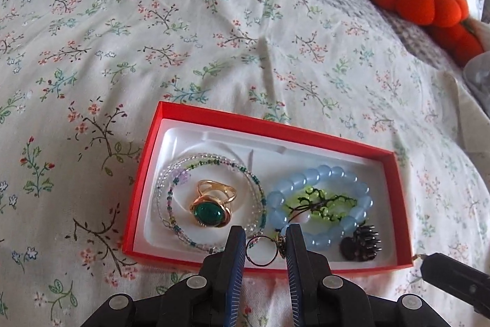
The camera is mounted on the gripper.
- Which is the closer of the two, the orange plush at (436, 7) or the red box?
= red box
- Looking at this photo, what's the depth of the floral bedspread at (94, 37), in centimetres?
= 22
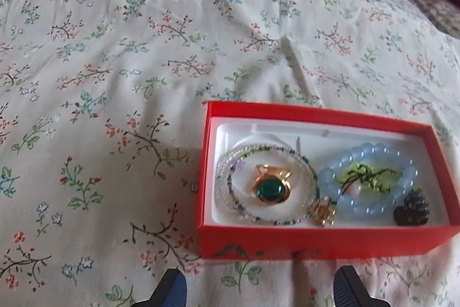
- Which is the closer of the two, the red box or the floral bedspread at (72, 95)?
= red box
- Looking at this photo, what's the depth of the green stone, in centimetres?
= 18
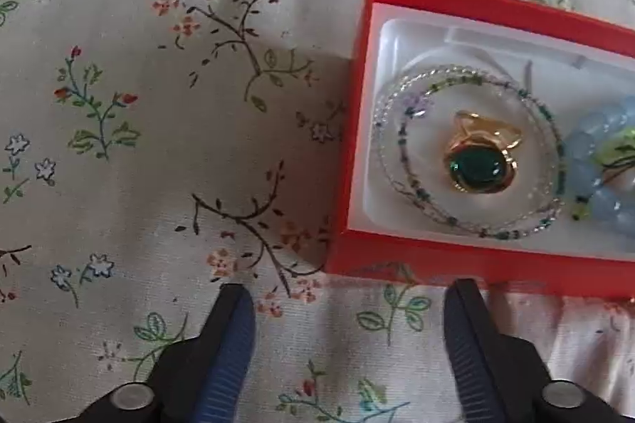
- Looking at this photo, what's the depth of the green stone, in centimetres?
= 16
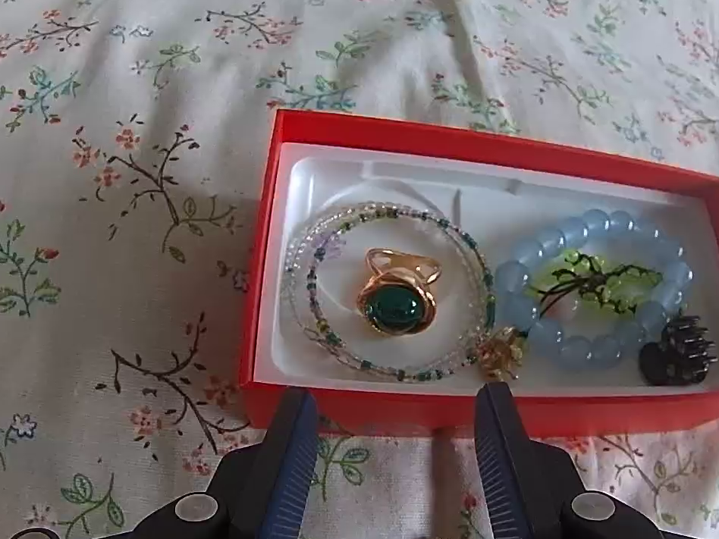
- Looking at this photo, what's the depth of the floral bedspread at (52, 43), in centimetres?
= 23
